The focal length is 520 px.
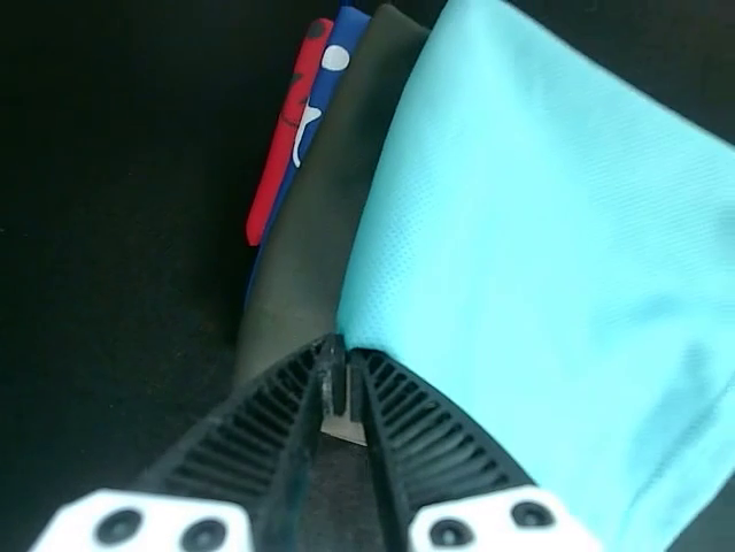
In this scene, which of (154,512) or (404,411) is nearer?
(154,512)

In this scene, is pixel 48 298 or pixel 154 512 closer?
pixel 154 512

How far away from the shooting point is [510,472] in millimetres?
89

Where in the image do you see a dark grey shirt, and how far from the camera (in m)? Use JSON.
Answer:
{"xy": [316, 242], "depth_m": 0.197}

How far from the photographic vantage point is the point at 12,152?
226 millimetres

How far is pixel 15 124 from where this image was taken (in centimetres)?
22.6

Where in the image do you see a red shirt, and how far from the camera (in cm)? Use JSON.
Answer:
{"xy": [288, 138], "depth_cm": 22.1}

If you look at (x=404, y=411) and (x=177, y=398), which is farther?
(x=177, y=398)

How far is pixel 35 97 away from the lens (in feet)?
0.75

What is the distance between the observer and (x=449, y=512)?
3.05 inches

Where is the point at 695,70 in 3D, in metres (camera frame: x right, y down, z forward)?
(0.175, -0.116, 0.292)

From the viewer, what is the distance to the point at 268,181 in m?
0.23

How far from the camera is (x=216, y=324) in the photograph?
241 millimetres

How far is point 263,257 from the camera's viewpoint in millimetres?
197

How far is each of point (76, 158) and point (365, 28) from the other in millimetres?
139

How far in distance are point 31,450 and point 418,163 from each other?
209mm

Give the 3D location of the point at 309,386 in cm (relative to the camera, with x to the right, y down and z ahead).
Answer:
(-1.6, 2.4, 11.3)

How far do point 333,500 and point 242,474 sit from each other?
0.18 meters

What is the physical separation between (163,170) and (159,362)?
0.287 ft

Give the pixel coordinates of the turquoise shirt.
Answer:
[528, 265]

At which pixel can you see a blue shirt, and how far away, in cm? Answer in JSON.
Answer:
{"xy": [334, 59], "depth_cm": 21.1}
